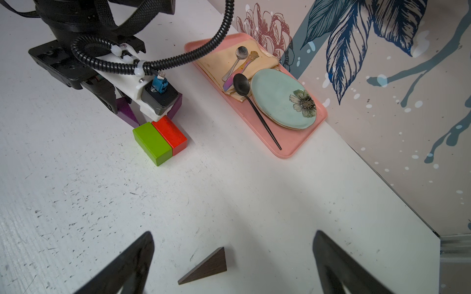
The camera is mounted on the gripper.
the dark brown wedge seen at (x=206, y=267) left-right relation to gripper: Left.
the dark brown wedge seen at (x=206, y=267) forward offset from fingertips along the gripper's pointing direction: 2.3 in.
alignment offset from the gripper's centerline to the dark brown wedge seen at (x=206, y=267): Left 1.4 in, down 5.3 in.
